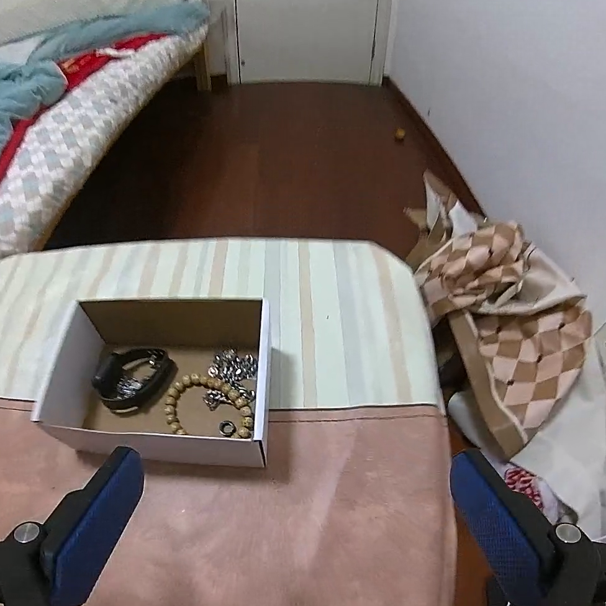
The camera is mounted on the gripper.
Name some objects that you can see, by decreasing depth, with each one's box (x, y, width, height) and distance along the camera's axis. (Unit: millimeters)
- brown checkered fabric: [415, 222, 177, 234], 655 mm
- silver metal chain: [204, 348, 53, 63], 350 mm
- silver metal chain: [115, 358, 43, 39], 336 mm
- wooden bead bracelet: [165, 373, 89, 66], 331 mm
- white cardboard box: [32, 299, 239, 169], 290 mm

